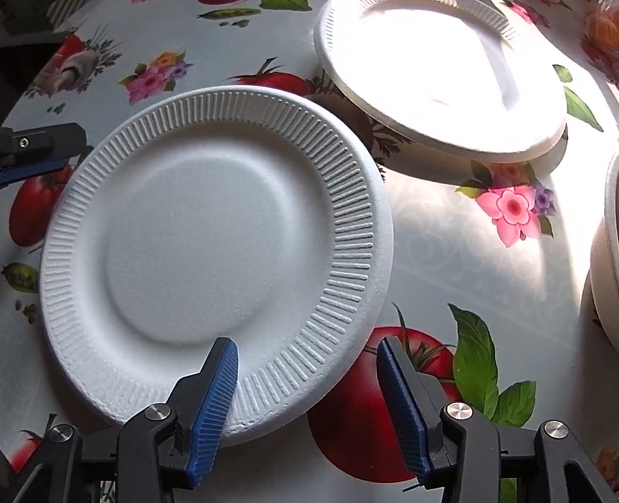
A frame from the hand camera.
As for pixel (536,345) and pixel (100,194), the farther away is pixel (100,194).
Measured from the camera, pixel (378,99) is 17 cm away.
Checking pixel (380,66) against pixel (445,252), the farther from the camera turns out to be pixel (380,66).
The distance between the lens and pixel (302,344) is 12 cm.
